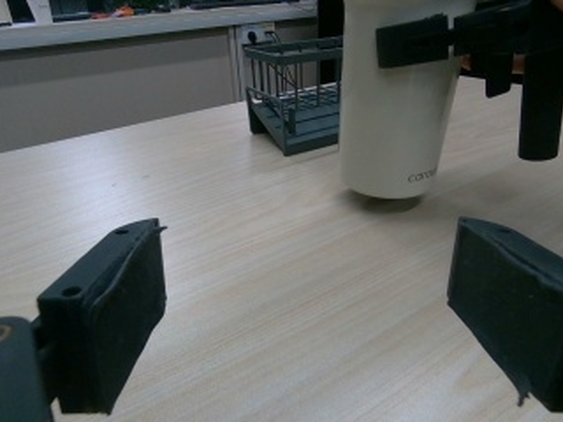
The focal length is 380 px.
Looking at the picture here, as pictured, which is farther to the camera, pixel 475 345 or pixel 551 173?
pixel 551 173

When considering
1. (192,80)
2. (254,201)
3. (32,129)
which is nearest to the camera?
(254,201)

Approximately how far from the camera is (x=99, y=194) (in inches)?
14.50

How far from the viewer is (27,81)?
1.368m

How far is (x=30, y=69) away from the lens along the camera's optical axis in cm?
135.8

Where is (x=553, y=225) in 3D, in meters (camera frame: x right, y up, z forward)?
(0.203, -0.011, 0.285)

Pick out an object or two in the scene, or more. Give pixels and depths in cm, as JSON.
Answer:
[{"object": "cup", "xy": [391, 113], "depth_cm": 25.9}, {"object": "rack", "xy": [296, 97], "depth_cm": 46.4}]

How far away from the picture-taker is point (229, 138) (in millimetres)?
492

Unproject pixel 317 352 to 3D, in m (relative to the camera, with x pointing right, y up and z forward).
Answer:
(0.018, -0.072, 0.195)

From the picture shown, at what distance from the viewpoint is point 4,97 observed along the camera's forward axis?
1350 mm

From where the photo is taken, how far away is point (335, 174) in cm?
38.2

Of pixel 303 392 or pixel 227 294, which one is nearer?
pixel 303 392

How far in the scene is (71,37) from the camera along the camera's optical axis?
4.513 ft

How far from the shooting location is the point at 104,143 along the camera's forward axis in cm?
50.1

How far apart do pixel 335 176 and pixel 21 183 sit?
330 millimetres

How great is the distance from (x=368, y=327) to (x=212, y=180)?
0.233m

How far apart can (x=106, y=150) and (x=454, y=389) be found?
1.484ft

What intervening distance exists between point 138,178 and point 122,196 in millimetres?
39
